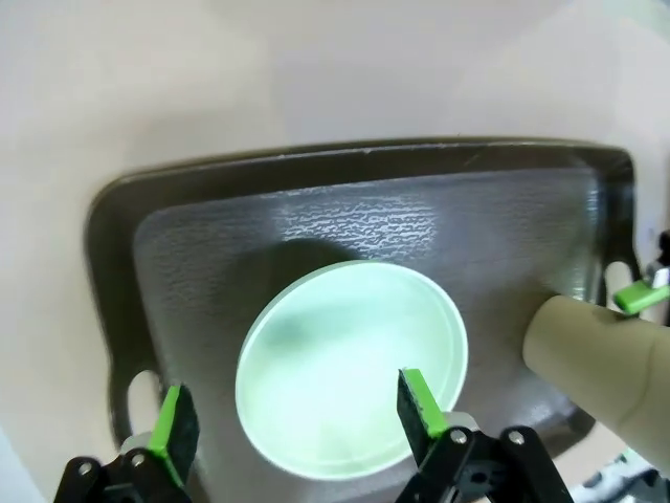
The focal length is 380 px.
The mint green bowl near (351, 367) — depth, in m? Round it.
0.22 m
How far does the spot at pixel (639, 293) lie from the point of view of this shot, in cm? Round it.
19 cm
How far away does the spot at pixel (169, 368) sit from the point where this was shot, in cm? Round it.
20 cm
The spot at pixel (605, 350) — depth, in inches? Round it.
7 in
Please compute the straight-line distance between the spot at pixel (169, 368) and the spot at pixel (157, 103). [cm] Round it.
15 cm
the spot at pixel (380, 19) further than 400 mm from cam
no
